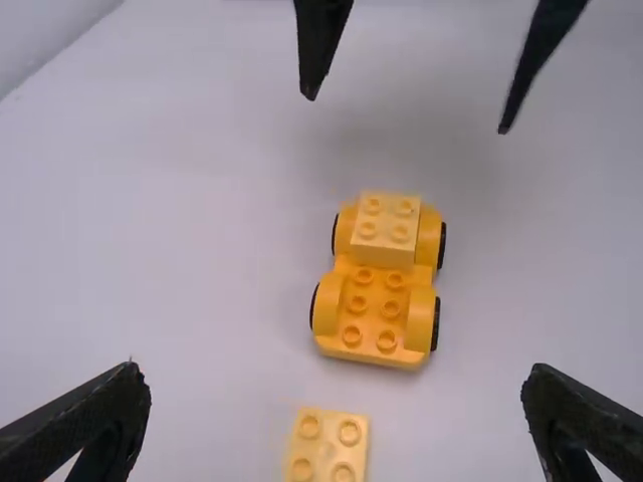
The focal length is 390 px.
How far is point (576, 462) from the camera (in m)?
0.081
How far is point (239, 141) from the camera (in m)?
0.312
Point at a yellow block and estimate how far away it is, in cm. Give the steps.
Pixel: (329, 442)
Edges: (290, 444), (366, 450)
Span in the image = √((366 − 290)² + (450 − 444)²) = 76 px
True span ≈ 3.0 cm
Depth = focal length × true span / span in the image = 390 × 3.0 / 76 = 15.4 cm
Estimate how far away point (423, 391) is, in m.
0.184
